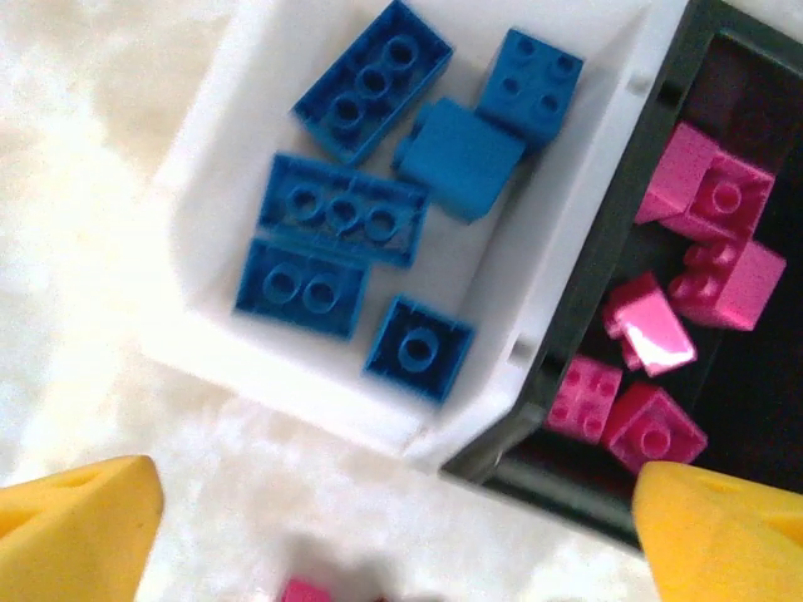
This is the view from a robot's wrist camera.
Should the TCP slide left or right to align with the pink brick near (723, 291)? Right
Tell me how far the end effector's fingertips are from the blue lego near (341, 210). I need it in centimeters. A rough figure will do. 13 centimeters
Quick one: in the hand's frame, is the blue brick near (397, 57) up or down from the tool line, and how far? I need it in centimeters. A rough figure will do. 7 centimeters up
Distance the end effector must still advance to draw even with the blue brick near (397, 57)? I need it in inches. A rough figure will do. 6 inches
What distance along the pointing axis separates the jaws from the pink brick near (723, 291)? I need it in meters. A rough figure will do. 0.11 meters
